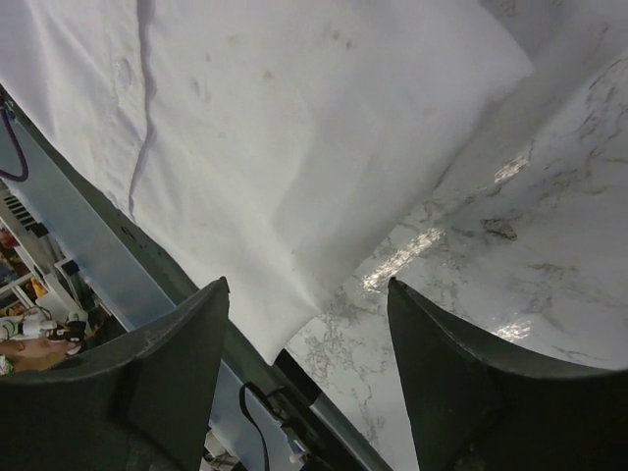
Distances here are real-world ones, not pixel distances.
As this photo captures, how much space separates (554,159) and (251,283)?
0.432 feet

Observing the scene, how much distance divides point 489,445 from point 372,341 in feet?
0.537

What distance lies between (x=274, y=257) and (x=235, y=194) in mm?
32

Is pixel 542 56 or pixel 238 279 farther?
pixel 238 279

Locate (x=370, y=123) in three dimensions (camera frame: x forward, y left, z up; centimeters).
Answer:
(12.1, -1.8, 3.6)

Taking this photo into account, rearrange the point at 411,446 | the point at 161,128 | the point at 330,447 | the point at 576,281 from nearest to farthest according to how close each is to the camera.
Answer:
the point at 576,281 → the point at 161,128 → the point at 411,446 → the point at 330,447

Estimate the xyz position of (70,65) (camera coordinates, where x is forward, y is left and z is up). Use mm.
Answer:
(198, 126, 89)

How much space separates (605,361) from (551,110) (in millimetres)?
94

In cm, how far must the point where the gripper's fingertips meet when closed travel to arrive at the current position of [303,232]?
2.2

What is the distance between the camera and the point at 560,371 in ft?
0.206

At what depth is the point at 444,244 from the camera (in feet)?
0.512

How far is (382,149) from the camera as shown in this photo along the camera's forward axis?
124mm

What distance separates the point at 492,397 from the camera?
6.4 centimetres

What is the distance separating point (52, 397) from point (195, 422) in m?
0.066

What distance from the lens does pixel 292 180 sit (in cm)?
14.3

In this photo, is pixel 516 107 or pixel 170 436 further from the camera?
pixel 516 107

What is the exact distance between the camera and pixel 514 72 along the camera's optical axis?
4.21 inches

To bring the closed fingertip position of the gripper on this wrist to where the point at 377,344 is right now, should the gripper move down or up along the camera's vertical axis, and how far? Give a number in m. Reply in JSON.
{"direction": "down", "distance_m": 0.044}

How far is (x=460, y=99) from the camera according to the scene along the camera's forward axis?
0.112 m

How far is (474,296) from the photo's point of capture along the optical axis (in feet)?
0.525

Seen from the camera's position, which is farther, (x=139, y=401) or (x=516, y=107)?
(x=516, y=107)

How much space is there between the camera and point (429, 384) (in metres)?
0.098

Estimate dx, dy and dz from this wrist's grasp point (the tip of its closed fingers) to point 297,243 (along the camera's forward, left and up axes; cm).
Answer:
(0.5, 0.4, 1.8)

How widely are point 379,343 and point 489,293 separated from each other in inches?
3.47

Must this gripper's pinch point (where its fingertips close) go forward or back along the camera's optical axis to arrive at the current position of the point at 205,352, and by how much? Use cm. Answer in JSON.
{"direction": "back", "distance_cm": 3.3}

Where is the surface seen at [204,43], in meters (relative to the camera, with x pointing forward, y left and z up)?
(0.137, 0.039, 0.069)

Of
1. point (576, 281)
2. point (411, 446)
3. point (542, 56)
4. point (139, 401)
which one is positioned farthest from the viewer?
point (411, 446)
